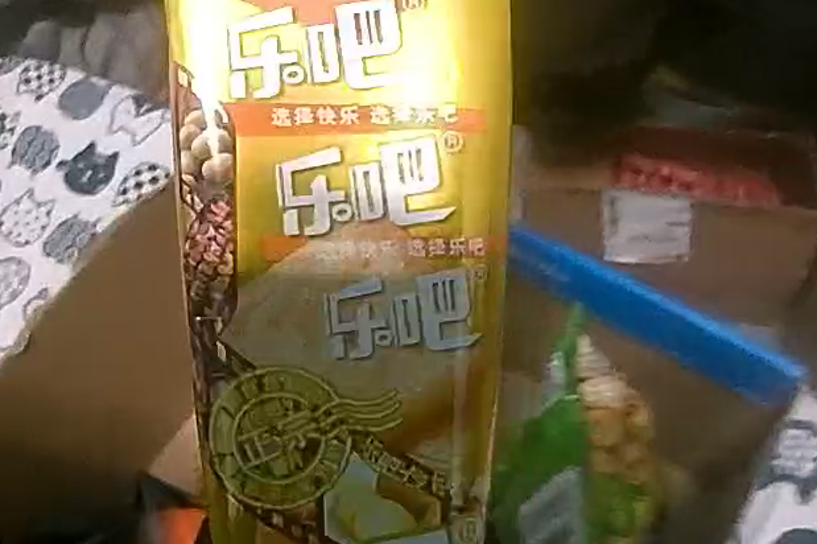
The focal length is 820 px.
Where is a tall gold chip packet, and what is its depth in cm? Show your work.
Location: (341, 95)
Endpoints: (207, 479), (492, 460)
Size in the image = sqrt((492 - 207)^2 + (479 - 460)^2) = 286 px
True size: about 3.3 cm
Distance from the camera = focal length * true size / size in the image = 820 * 3.3 / 286 = 9.5 cm
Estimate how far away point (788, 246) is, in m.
0.62
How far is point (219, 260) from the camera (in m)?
0.09
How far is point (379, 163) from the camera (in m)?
0.09
